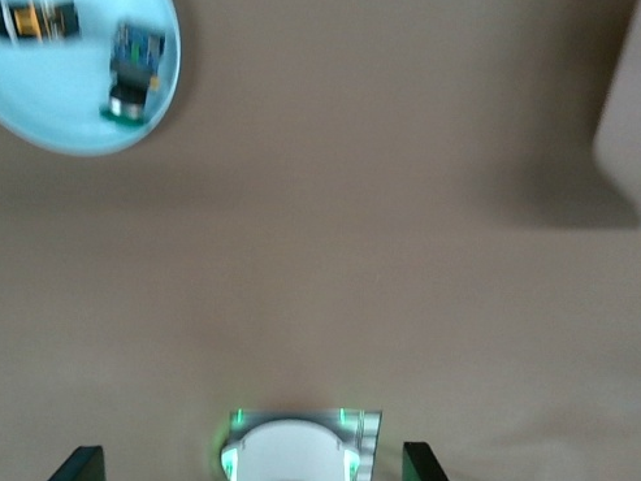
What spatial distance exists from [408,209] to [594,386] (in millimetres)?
362

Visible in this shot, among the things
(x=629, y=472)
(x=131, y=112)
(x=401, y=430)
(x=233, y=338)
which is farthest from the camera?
(x=629, y=472)

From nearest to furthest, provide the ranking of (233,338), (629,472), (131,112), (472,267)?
(131,112), (472,267), (233,338), (629,472)

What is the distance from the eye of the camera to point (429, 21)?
410 mm

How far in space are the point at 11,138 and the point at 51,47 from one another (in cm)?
9.6

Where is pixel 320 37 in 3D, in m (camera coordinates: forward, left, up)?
(0.412, 0.001, 0.163)

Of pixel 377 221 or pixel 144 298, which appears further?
pixel 144 298

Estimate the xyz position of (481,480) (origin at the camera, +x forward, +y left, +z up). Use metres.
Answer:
(0.735, -0.236, -0.352)

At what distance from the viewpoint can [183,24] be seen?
400 mm

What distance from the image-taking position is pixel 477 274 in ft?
1.775

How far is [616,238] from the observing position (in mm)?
525

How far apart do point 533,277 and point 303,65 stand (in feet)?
1.072

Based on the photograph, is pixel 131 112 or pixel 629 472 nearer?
pixel 131 112

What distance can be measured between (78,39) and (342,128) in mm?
229

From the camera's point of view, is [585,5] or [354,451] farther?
[354,451]

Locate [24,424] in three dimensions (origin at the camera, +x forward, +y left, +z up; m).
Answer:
(0.635, 0.397, -0.246)

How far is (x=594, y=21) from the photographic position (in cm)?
41.7

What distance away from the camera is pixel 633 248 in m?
0.533

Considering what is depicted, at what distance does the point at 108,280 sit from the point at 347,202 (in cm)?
26.6

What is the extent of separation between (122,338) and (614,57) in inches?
21.83

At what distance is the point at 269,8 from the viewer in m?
0.399

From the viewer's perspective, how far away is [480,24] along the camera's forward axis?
414 mm

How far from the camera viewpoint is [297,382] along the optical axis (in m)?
0.615
